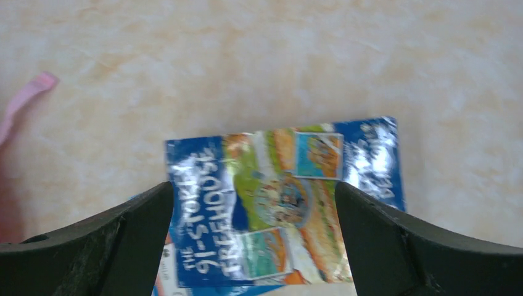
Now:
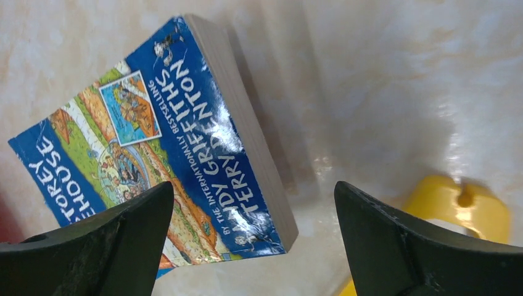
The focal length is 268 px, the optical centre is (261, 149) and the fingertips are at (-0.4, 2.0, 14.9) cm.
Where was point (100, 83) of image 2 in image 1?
[299, 129]
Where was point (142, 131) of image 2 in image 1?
[322, 172]
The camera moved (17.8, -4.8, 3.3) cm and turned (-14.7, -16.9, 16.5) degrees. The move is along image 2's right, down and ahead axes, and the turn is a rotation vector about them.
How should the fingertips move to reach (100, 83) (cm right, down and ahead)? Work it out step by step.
In image 1: (299, 129)
Lens distortion: small
Corrected for the turn = (299, 129) rotated by (14.7, 16.9, -16.5) degrees = (371, 28)
Disparity in x = 371 − 100 = 271 px
Pixels from centre = 371 − 261 = 110 px
Depth = (focal length × move right − pixels from centre × move ahead) ÷ disparity = (268 × 17.8 − 110 × 3.3) ÷ 271 = (4770.4 − 363) ÷ 271 = 4407.4 ÷ 271 = 16.3 cm
Right of the camera ≈ -10.0 cm
Down from the camera ≈ -4.1 cm
From the fingertips = (right, down, depth) − fingertips = (-10.0, -4.1, 16.3) − (-0.4, 2.0, 14.9) = (-9.6, -6.1, 1.4) cm
Between the fingers? no
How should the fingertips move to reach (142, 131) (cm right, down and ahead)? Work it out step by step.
In image 1: (322, 172)
Lens distortion: small
Corrected for the turn = (322, 172) rotated by (14.7, 16.9, -16.5) degrees = (410, 68)
Disparity in x = 410 − 142 = 268 px
Pixels from centre = 410 − 261 = 149 px
Depth = (focal length × move right − pixels from centre × move ahead) ÷ disparity = (268 × 17.8 − 149 × 3.3) ÷ 268 = (4770.4 − 491.7) ÷ 268 = 4278.7 ÷ 268 = 16.0 cm
Right of the camera = (x − centre x) × depth ÷ focal length = (142 − 261) × 16.0 ÷ 268 = -7.1 cm
Down from the camera = (y − centre y) × depth ÷ focal length = (131 − 149) × 16.0 ÷ 268 = -1.1 cm
From the fingertips = (right, down, depth) − fingertips = (-7.1, -1.1, 16.0) − (-0.4, 2.0, 14.9) = (-6.7, -3.1, 1.1) cm
Between the fingers? no
